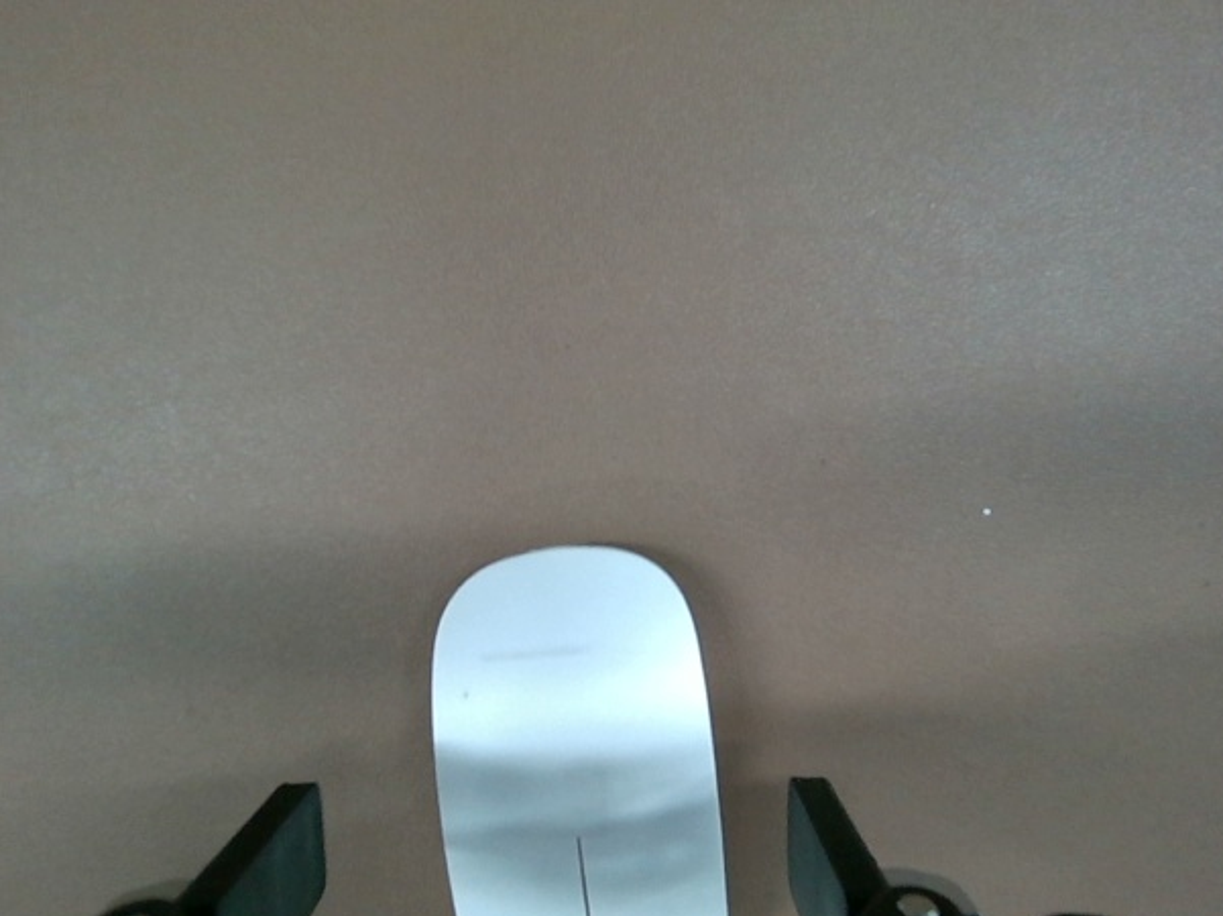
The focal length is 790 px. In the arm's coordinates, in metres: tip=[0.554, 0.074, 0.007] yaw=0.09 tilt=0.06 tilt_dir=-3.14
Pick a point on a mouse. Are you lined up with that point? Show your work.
Mouse: pixel (570, 715)
Where the gripper would land: (559, 793)
Error right in the picture ≈ 0.004 m
Error up in the picture ≈ 0.017 m
Picture right, in the arm's axes = (cos(yaw), sin(yaw)) = (cos(0.09), sin(0.09)) = (0.996, 0.090)
Picture up, in the arm's axes = (-sin(yaw), cos(yaw)) = (-0.090, 0.996)
Move = error right × picture right + error up × picture up = 0.004 × (0.996, 0.090) + 0.017 × (-0.090, 0.996) = (0.002, 0.017) m
New position = tip + move = (0.554, 0.074) + (0.002, 0.017) = (0.556, 0.091) m
Length of the move = √(0.002² + 0.017²) = 0.017 m
Lined up (within 0.02 m)? 0.017 < 0.02, so yes
